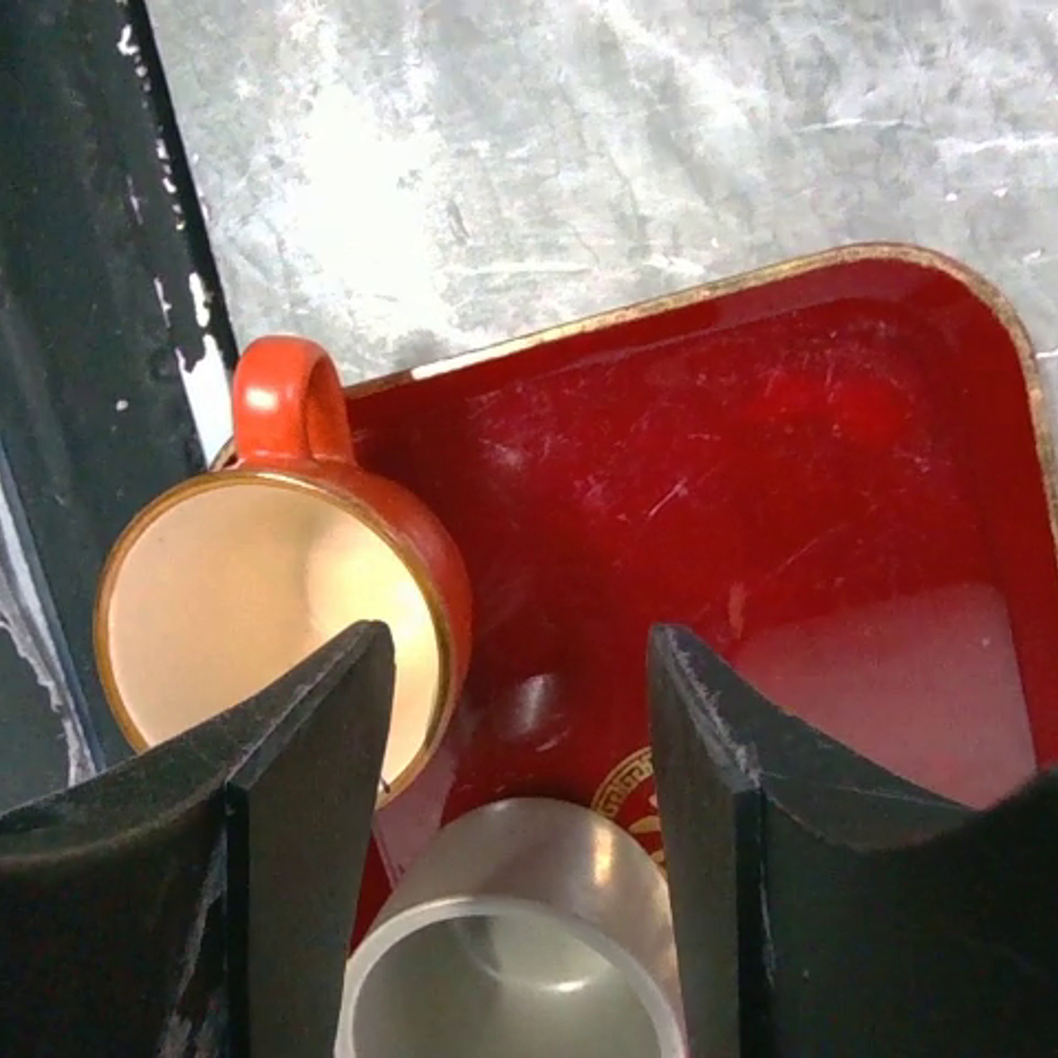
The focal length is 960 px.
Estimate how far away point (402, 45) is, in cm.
19.3
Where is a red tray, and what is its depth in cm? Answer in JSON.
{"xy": [741, 461], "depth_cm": 19.9}
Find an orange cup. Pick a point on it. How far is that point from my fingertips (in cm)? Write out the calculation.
Where the fingertips would meet: pixel (518, 645), depth ≈ 14.9 cm
Orange cup: pixel (287, 549), depth ≈ 16.7 cm
Ahead = object depth - fingertip depth = 16.7 - 14.9 = 1.8 cm
Right of the fingertips ≈ -4.1 cm
Down from the fingertips ≈ -1.4 cm
Total distance = √(ahead² + right² + down²) = √(1.8² + (-4.1)² + (-1.4)²) = 4.7 cm
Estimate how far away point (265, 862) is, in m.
0.085
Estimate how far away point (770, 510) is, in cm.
20.1
